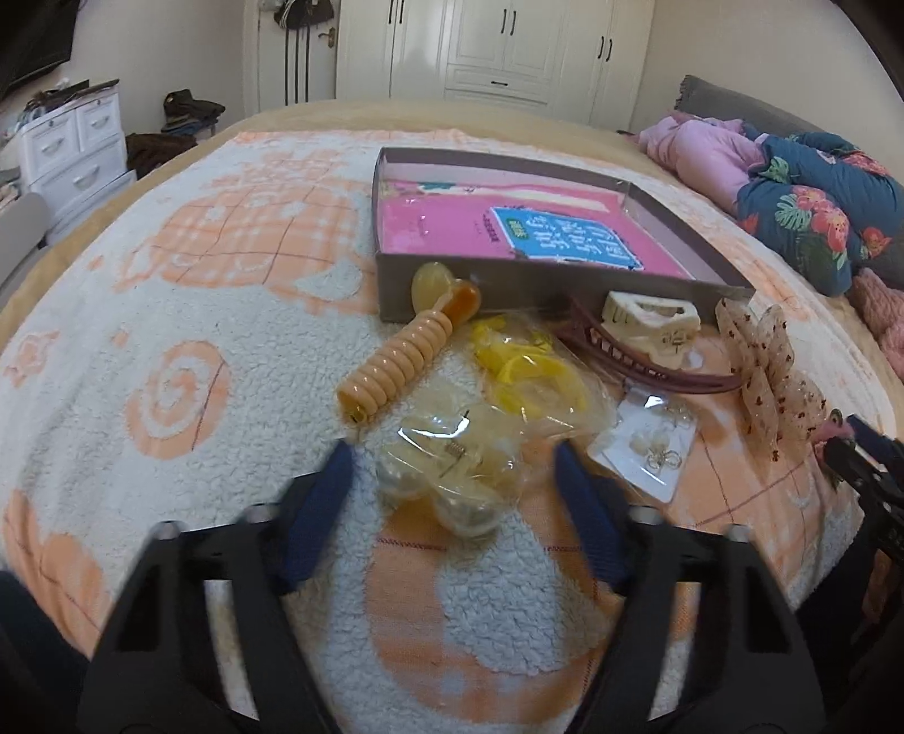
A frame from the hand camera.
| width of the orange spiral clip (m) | 0.018 |
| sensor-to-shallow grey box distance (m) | 0.167 |
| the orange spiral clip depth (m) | 0.138 |
